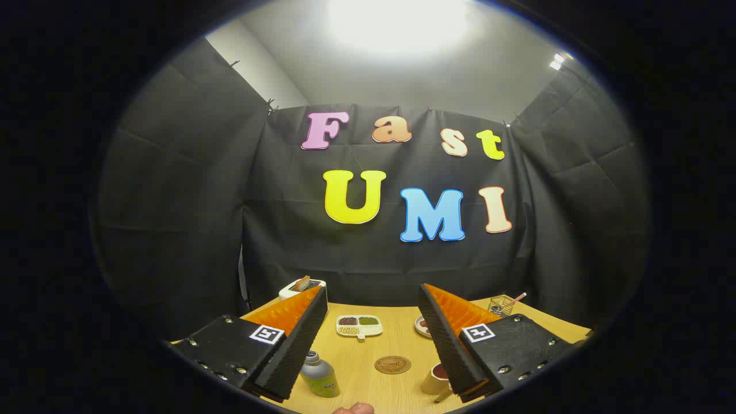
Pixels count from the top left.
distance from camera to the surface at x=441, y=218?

89.7 cm.

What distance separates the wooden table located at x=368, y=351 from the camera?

39.5 cm.

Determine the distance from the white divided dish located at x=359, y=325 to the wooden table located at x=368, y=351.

15.9 cm.

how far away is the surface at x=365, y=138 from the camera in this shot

99.1 cm.

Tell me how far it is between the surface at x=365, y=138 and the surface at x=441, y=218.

65.2 cm.

